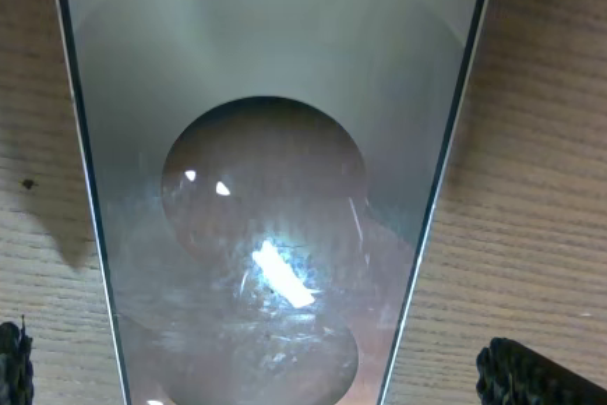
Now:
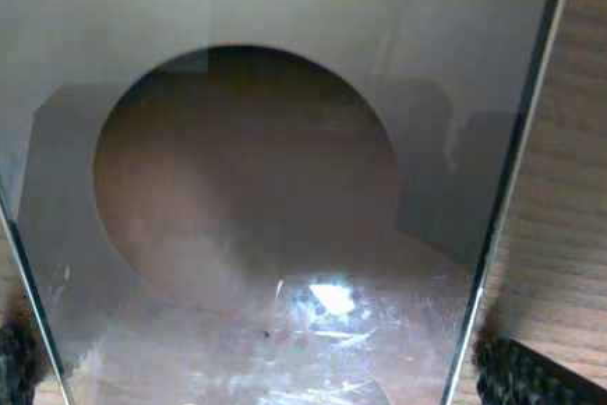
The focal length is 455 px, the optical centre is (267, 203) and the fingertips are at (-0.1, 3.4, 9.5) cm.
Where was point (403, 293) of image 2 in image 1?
[369, 262]
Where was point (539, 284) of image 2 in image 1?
[461, 258]
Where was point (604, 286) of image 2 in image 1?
[506, 261]
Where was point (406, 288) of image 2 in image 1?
[371, 259]
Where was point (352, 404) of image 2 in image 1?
[330, 344]
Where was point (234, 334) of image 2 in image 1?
[249, 292]
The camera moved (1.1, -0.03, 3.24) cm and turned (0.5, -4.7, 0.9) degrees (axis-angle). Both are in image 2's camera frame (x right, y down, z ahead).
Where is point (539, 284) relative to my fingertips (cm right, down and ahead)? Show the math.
Same point in image 1: (461, 258)
Lens distortion: small
With the camera's turn undone = (461, 258) rotated by (-0.5, 4.7, -0.9) degrees = (508, 261)
Disparity in x = 508 − 539 = -31 px
Pixels from centre = 508 − 267 = 241 px
Depth = (focal length × move right − pixels from centre × move ahead) ÷ disparity = (455 × 1.1 − 241 × 3.24) ÷ (-31) = (500.5 − 780.84) ÷ (-31) = -280.34 ÷ (-31) = 9.0 cm
Right of the camera = (x − centre x) × depth ÷ focal length = (539 − 267) × 9.0 ÷ 455 = 5.4 cm
Down from the camera = (y − centre y) × depth ÷ focal length = (284 − 203) × 9.0 ÷ 455 = 1.6 cm
Offset = (right, down, depth) − fingertips = (5.4, 1.6, 9.0) − (-0.1, 3.4, 9.5) = (5.5, -1.8, -0.5) cm
Would closing now pinch that exact spot? no
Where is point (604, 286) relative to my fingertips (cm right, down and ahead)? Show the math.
Same point in image 1: (506, 261)
Lens distortion: small
With the camera's turn undone = (506, 261) rotated by (-0.5, 4.7, -0.9) degrees = (557, 264)
Disparity in x = 557 − 604 = -47 px
Pixels from centre = 557 − 267 = 290 px
Depth = (focal length × move right − pixels from centre × move ahead) ÷ disparity = (455 × 1.1 − 290 × 3.24) ÷ (-47) = (500.5 − 939.6) ÷ (-47) = -439.1 ÷ (-47) = 9.3 cm
Right of the camera = (x − centre x) × depth ÷ focal length = (604 − 267) × 9.3 ÷ 455 = 6.9 cm
Down from the camera = (y − centre y) × depth ÷ focal length = (286 − 203) × 9.3 ÷ 455 = 1.7 cm
Offset = (right, down, depth) − fingertips = (6.9, 1.7, 9.3) − (-0.1, 3.4, 9.5) = (7.0, -1.7, -0.2) cm
Would closing now pinch that exact spot? no
